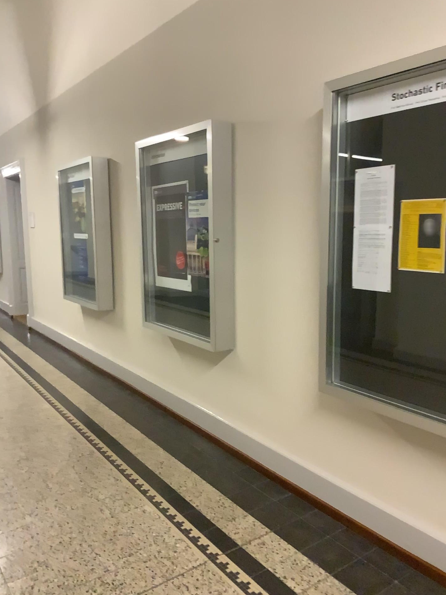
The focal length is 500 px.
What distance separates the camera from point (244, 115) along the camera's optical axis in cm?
307

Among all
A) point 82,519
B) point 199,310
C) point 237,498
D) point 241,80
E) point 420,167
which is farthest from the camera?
point 199,310

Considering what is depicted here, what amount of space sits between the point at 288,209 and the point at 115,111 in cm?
255

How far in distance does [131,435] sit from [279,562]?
5.52ft

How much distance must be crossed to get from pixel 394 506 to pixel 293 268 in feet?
4.26

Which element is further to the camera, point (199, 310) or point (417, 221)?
point (199, 310)

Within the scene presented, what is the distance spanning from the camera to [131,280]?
180 inches

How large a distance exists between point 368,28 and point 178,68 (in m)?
1.76

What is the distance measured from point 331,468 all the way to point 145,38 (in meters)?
3.55

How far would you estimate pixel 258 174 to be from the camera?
119 inches

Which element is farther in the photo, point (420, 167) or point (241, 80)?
point (241, 80)

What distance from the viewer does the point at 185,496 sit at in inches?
113

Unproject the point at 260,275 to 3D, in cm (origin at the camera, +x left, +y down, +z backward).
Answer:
(-23, -13, -309)

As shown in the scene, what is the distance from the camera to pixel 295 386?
2899 millimetres

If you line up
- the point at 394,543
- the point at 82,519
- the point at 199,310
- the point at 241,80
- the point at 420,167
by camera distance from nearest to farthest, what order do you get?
1. the point at 420,167
2. the point at 394,543
3. the point at 82,519
4. the point at 241,80
5. the point at 199,310

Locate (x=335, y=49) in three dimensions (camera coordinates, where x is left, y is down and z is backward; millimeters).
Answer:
(-550, -1205, -2427)

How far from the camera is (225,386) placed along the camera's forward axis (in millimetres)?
3501

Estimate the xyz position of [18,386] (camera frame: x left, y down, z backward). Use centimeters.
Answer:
(198, 86, -487)

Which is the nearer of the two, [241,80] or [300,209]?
[300,209]

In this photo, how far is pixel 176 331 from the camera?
3.84 m

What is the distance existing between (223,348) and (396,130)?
73.3 inches

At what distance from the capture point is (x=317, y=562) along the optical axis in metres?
2.33

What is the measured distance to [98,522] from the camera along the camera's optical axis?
104 inches
